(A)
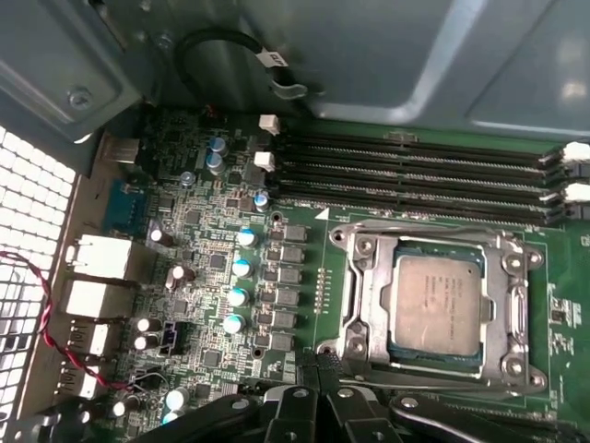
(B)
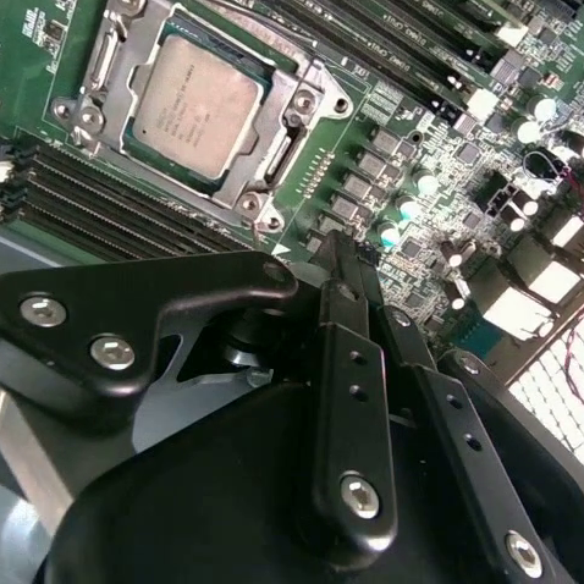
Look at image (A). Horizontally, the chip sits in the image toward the right.
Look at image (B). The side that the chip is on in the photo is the left.
